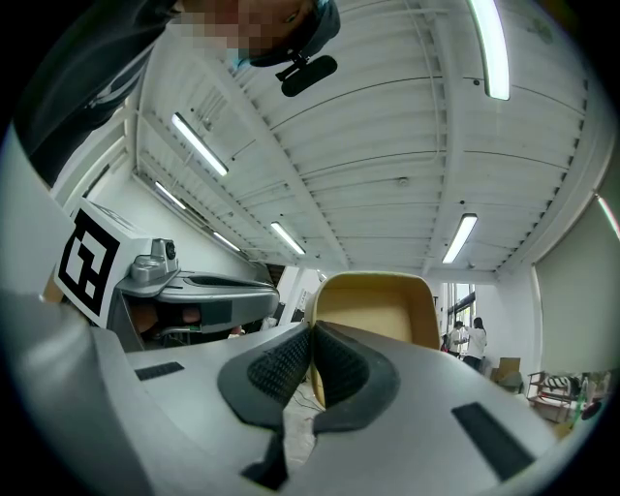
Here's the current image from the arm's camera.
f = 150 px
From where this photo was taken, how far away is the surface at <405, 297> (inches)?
6.2
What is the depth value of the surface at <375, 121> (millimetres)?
1439
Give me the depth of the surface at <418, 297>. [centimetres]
15.0
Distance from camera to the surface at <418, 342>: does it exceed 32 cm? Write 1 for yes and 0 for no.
0
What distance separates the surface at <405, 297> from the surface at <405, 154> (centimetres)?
231.4
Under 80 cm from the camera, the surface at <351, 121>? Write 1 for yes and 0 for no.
0
